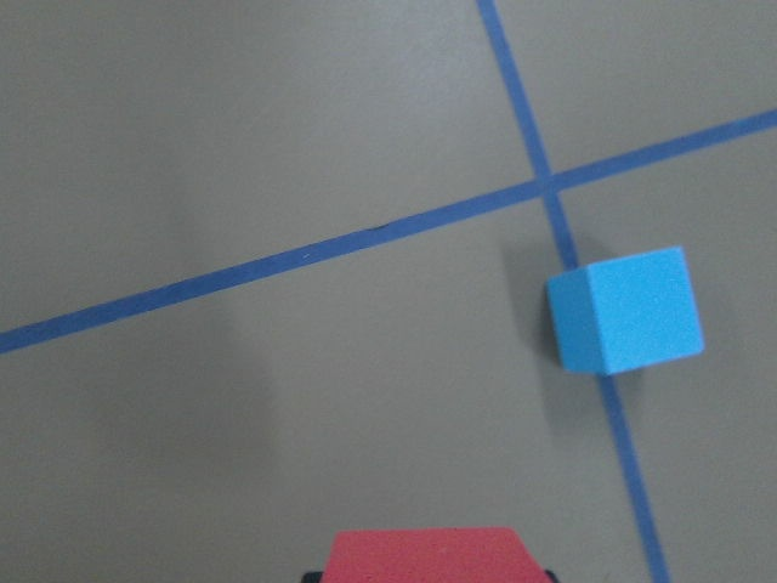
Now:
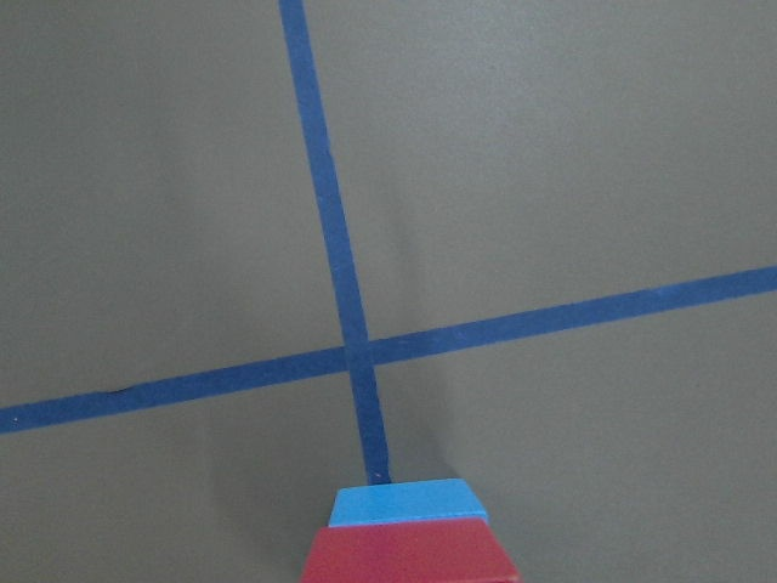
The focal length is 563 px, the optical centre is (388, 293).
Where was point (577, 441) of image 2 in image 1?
[699, 229]
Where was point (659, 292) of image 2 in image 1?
[738, 124]
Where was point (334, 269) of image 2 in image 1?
[520, 126]
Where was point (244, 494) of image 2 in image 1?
[481, 290]
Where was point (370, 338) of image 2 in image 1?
[552, 172]
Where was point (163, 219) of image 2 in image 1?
[392, 101]
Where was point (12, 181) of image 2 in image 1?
[273, 81]
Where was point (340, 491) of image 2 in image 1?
[550, 278]
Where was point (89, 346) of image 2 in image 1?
[353, 197]
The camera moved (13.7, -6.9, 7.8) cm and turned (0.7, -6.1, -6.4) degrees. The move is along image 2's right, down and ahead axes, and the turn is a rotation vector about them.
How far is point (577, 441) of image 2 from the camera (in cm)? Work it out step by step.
Match in image 1: (699, 229)
Lens distortion: small
Without the rotation = (699, 229) rotated by (-0.7, 6.1, 6.4) degrees = (787, 273)
Disparity in x = 787 - 577 = 210 px
Pixels from centre = 787 - 388 = 399 px
Depth = (focal length * move right - pixels from centre * move ahead) / disparity = (563 * 13.7 - 399 * 7.8) / 210 = (7713.1 - 3112.2) / 210 = 4600.9 / 210 = 21.9 cm
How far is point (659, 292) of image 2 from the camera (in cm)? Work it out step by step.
Match in image 1: (738, 124)
Lens distortion: small
Without the rotation = (738, 124) rotated by (-0.7, 6.1, 6.4) degrees = (844, 165)
Disparity in x = 844 - 659 = 185 px
Pixels from centre = 844 - 388 = 456 px
Depth = (focal length * move right - pixels from centre * move ahead) / disparity = (563 * 13.7 - 456 * 7.8) / 185 = (7713.1 - 3556.8) / 185 = 4156.3 / 185 = 22.5 cm
